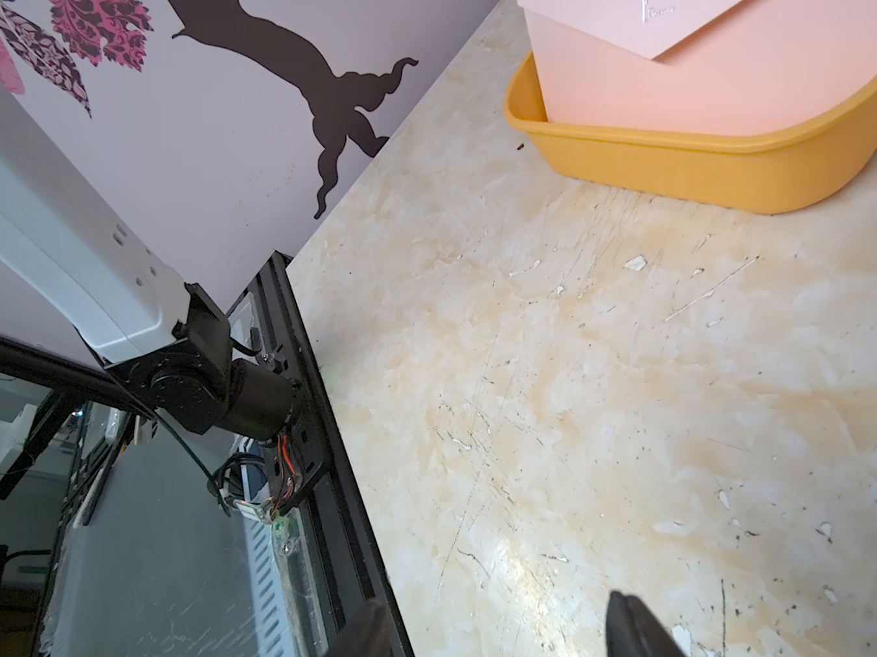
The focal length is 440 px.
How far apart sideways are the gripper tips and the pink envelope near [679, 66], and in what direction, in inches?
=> right by 4.4
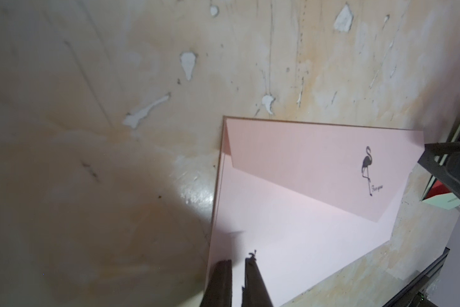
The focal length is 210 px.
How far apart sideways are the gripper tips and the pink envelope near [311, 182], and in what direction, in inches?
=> right by 1.7
